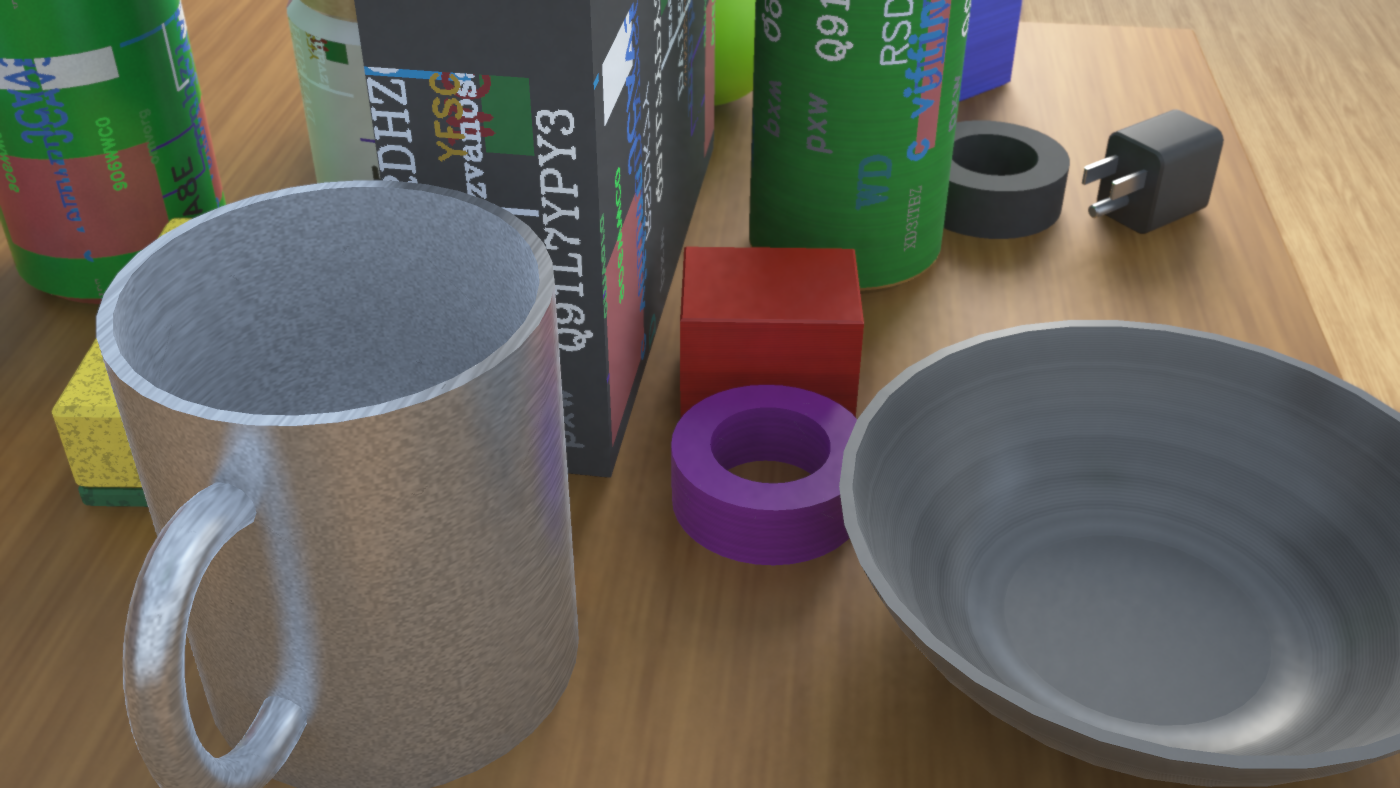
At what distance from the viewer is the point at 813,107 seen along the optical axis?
0.431 m

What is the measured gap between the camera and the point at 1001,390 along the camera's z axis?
37.9 centimetres

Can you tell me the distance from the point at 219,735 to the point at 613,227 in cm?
15.4

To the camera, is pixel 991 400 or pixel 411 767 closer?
pixel 411 767

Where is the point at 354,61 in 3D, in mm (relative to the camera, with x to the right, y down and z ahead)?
(-107, -103, 441)

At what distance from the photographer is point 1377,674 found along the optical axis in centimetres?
32.0

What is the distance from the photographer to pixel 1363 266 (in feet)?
6.643

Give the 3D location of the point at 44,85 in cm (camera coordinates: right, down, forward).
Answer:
(-19.0, -8.9, 41.3)

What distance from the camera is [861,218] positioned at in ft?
1.475

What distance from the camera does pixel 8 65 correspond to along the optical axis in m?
0.409

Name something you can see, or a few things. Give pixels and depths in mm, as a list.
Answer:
- bowl (1143,546): 369 mm

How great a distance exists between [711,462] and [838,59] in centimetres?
13.0

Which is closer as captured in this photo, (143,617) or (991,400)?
(143,617)

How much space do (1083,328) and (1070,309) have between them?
8.6cm

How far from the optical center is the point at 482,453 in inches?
10.65

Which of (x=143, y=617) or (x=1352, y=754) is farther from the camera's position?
(x=1352, y=754)

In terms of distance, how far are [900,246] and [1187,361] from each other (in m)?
0.110

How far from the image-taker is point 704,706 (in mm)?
332
